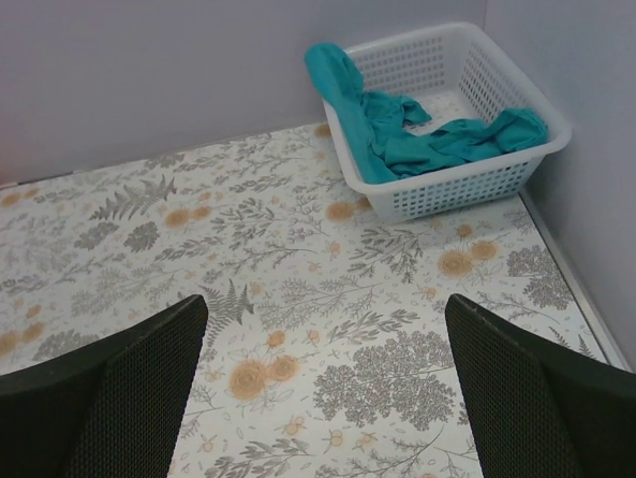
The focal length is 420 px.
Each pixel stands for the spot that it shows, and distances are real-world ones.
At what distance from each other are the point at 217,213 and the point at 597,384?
0.628 m

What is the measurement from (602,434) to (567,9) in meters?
0.529

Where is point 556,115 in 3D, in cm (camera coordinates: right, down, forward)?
(28.1, -14.5, 48.9)

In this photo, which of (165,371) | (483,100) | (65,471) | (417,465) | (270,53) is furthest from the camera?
(270,53)

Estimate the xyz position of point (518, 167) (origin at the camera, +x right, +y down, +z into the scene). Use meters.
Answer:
(0.233, -0.084, 0.484)

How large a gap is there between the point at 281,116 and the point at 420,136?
27.2 centimetres

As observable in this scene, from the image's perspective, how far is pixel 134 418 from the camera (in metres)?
0.095

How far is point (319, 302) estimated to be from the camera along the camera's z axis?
51.4 centimetres

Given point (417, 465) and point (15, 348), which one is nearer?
point (417, 465)

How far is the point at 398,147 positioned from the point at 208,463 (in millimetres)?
448

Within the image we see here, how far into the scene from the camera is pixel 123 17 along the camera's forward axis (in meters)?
0.648

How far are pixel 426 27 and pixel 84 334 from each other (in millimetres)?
689

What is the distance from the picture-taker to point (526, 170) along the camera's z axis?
0.494 meters

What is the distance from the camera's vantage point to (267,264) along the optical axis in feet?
1.871

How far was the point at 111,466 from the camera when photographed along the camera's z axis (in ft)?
0.280

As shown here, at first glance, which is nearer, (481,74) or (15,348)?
(15,348)

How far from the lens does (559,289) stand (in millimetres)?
458

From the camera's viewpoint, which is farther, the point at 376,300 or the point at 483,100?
the point at 483,100

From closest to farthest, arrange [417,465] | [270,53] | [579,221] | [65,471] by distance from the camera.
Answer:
1. [65,471]
2. [417,465]
3. [579,221]
4. [270,53]

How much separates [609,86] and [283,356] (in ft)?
1.424

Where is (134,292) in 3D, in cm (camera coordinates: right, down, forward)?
(-25.5, 7.5, 58.8)

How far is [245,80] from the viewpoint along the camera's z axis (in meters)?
0.731

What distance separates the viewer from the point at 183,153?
0.791 m
